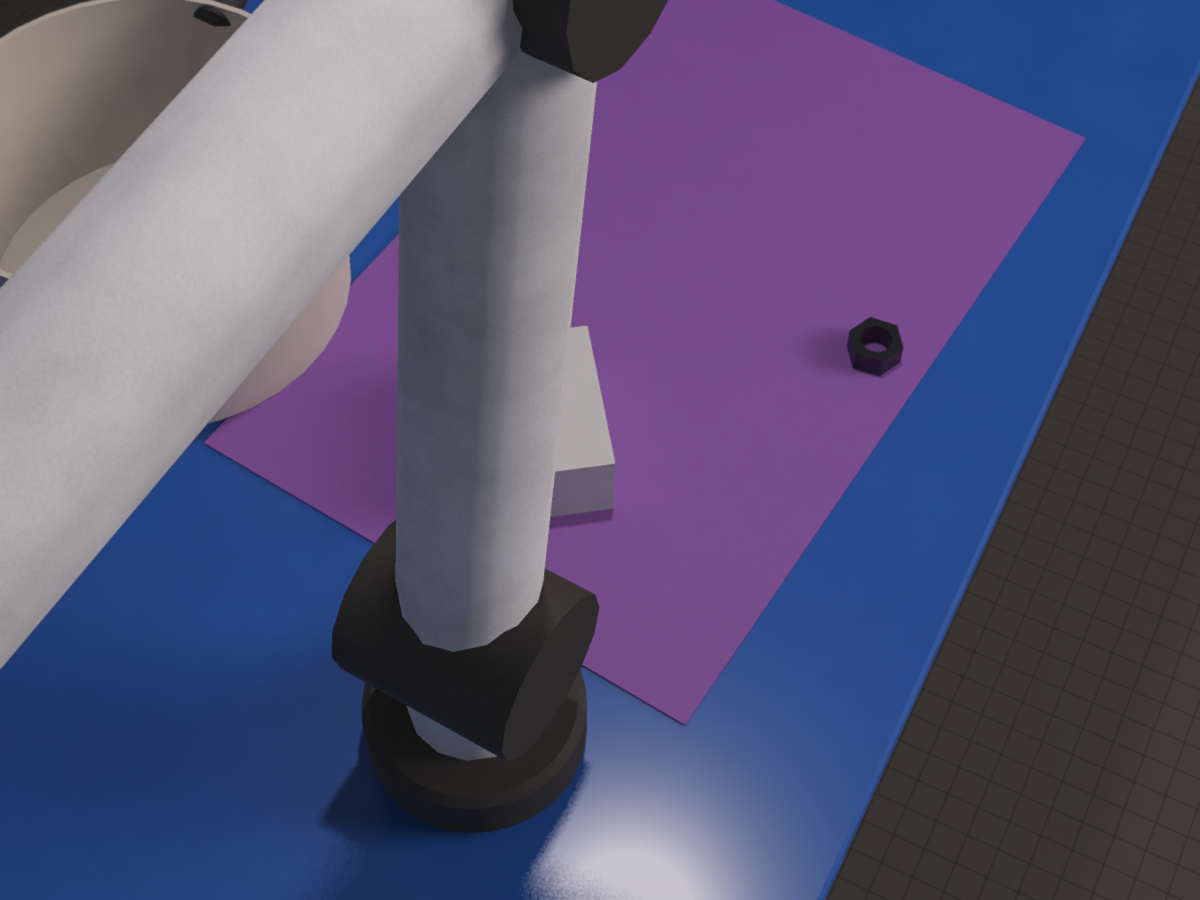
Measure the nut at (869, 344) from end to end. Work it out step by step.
Actual size ≈ 2.9 cm
Opposite edges: (848, 338), (901, 354)
Apparent size = √((901 - 848)² + (354 - 338)²) = 55 px
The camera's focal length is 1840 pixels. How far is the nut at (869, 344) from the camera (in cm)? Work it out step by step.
Depth = focal length · actual size / apparent size = 1840 · 2.9 / 55 = 97.0 cm
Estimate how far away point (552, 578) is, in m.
0.759
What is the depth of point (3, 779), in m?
0.840
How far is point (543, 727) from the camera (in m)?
0.786
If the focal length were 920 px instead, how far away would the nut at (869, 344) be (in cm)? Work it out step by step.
Depth = focal length · actual size / apparent size = 920 · 2.9 / 55 = 48.5 cm
